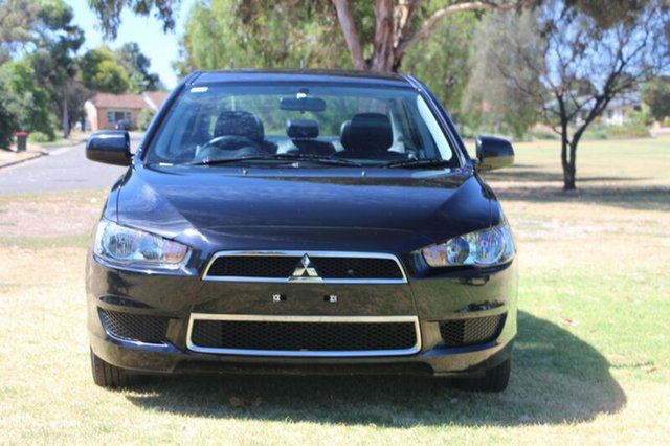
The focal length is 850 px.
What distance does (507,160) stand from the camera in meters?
5.21

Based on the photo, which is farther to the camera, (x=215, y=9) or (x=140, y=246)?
(x=215, y=9)

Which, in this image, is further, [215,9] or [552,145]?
[552,145]

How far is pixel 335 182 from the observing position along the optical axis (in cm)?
428

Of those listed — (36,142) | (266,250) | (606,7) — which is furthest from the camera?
(36,142)

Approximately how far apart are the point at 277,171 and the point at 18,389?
1756mm

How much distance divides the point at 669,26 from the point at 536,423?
63.2ft

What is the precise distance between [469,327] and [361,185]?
89 cm

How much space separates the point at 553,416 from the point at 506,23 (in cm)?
2187

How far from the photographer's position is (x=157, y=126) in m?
4.97

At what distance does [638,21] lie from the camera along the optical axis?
2111 cm

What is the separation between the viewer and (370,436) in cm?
375

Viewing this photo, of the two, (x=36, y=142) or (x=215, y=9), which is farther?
(x=36, y=142)

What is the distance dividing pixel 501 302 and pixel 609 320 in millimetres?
2723

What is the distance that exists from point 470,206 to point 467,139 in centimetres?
5824

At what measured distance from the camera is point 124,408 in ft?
13.3

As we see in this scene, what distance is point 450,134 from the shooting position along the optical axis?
5.05 m

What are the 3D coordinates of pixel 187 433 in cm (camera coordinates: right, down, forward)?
(-65, 93, 372)

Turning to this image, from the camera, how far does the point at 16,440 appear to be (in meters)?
3.64

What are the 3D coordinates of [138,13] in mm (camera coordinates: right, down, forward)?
(-4473, -4783, 19328)

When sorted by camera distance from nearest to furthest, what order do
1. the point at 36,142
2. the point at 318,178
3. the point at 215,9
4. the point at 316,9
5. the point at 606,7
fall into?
the point at 318,178, the point at 606,7, the point at 316,9, the point at 215,9, the point at 36,142

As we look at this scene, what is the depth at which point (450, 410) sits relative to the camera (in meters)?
4.17

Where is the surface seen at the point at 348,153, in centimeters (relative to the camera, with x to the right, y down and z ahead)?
(8, -41, 497)
